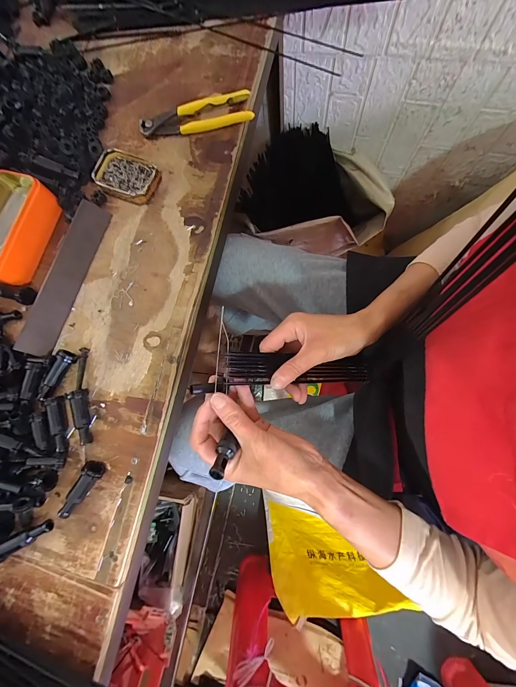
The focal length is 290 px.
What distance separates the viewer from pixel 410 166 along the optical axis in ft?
2.383

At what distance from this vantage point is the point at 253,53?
427mm

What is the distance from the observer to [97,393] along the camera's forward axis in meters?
0.362

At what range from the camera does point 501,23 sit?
45.8cm

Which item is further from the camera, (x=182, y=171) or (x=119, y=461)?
(x=182, y=171)

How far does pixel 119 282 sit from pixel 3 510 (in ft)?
0.993

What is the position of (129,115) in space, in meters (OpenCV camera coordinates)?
(-0.196, -0.349, 0.436)

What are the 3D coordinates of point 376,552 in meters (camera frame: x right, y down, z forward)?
(0.112, 0.199, 0.271)

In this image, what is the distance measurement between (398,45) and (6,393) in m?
0.819

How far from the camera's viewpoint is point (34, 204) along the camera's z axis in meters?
0.391

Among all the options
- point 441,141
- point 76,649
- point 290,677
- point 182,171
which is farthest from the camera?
point 290,677

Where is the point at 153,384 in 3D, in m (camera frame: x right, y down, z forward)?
(-0.131, 0.052, 0.358)

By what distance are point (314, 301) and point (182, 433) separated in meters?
0.285

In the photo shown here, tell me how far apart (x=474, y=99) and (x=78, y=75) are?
727 mm

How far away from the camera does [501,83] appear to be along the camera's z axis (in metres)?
0.532

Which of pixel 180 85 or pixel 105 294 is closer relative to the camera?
pixel 105 294

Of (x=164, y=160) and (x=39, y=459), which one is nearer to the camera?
(x=39, y=459)

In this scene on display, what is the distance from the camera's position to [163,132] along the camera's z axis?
0.423m

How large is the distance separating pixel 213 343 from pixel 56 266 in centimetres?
71.7

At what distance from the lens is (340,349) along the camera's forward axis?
304 mm

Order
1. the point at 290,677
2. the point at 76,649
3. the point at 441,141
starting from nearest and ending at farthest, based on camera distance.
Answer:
the point at 76,649 → the point at 441,141 → the point at 290,677

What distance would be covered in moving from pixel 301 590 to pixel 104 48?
4.081ft

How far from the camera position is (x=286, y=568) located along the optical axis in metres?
0.813
